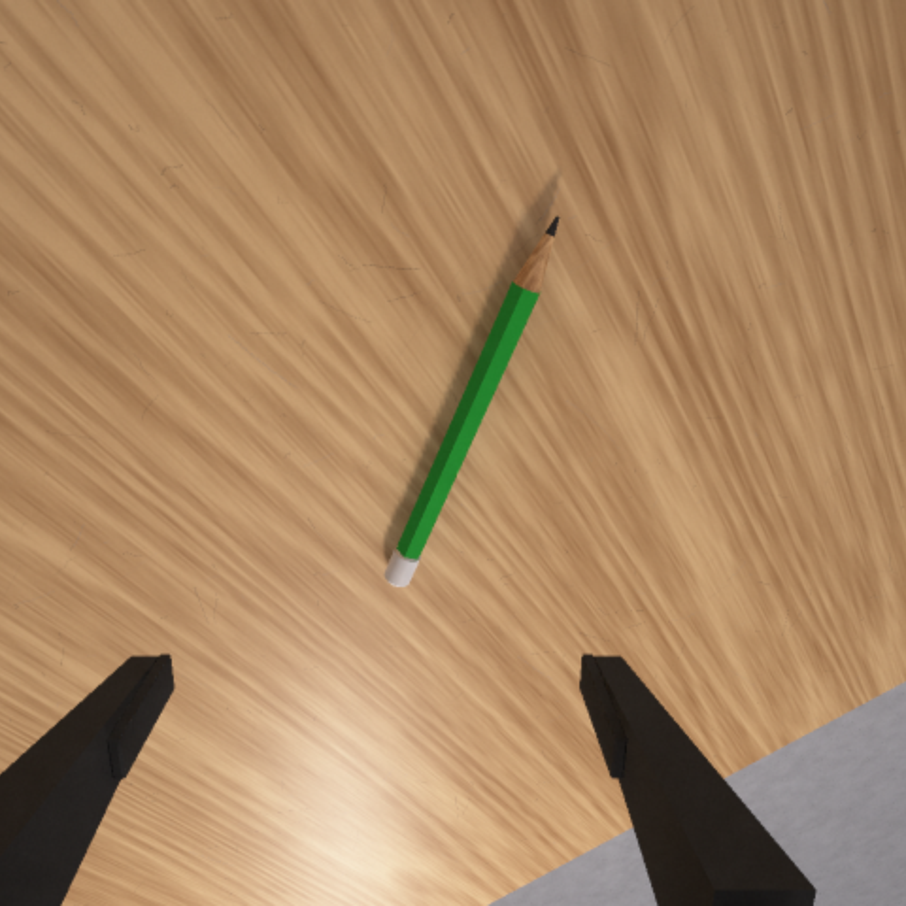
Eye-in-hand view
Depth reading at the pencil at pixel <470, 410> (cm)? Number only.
20.6
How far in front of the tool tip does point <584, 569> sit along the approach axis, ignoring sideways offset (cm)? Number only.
10.0
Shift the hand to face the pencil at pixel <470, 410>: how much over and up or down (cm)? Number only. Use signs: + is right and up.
[2.5, 4.5]
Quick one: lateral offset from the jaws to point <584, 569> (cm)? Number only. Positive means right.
7.1
